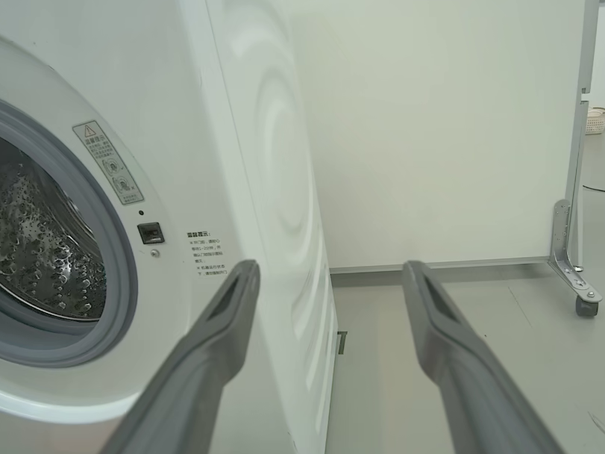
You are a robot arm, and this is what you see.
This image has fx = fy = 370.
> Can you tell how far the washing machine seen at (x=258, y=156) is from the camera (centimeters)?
35.9 cm
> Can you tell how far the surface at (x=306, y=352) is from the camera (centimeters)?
48.7 cm
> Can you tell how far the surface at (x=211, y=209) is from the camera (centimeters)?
29.6 cm
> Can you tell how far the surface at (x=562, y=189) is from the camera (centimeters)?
77.0 cm
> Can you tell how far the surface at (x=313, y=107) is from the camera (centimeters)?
78.0 cm
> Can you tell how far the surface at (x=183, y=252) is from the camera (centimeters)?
31.5 cm
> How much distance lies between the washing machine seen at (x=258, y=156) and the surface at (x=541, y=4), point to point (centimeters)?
63.6 cm
